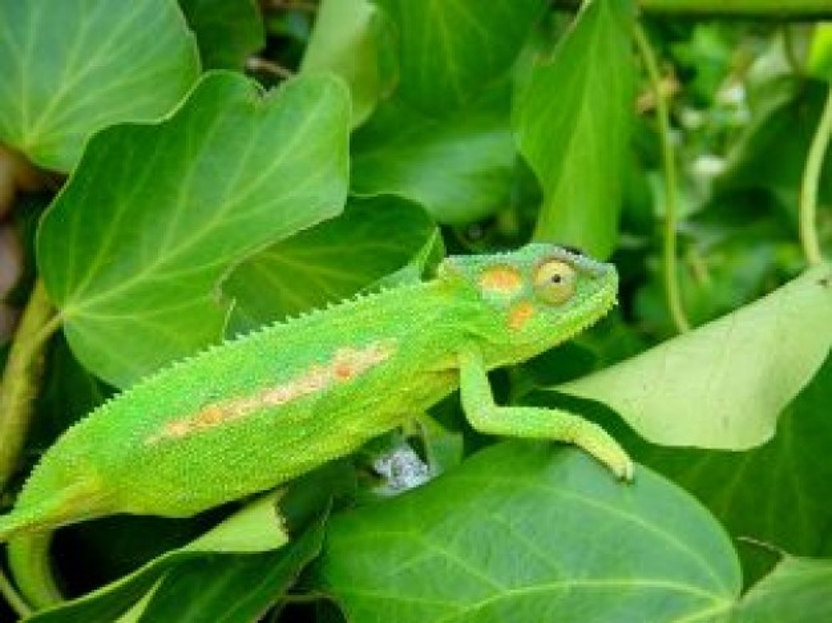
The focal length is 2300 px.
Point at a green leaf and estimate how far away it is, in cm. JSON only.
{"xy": [186, 214], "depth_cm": 26.2}
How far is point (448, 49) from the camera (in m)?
0.29
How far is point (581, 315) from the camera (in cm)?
26.6
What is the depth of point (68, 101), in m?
0.27
